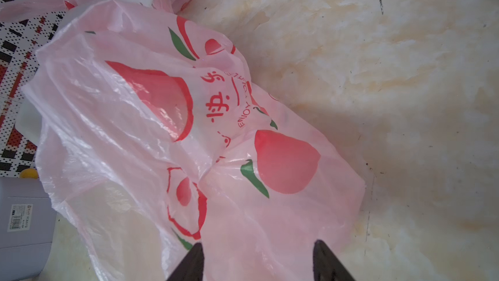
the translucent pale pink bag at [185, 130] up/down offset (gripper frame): Up 0.041 m.
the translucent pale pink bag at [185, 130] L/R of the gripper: Left.
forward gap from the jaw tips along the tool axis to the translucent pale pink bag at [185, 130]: 0.052 m.
